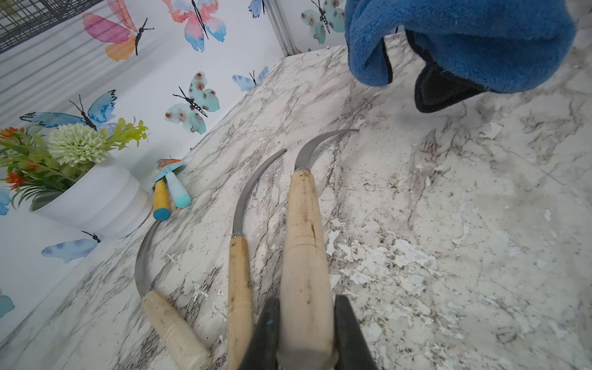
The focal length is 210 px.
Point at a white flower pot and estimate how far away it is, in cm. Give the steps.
Location: (105, 204)
Edge pixels: (75, 183), (117, 238)
Apparent size = √((117 − 75)² + (238 − 183)²) = 69 px
Real size ≈ 10.5 cm
Depth = focal length × real size ÷ apparent size = 210 × 10.5 ÷ 69 = 32.0 cm
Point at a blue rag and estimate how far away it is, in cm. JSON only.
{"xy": [498, 45], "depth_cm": 14.0}
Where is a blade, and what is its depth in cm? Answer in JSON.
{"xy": [239, 212], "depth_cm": 29.9}
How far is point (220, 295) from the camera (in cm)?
23.3
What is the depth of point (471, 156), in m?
0.22
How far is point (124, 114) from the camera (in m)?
0.44
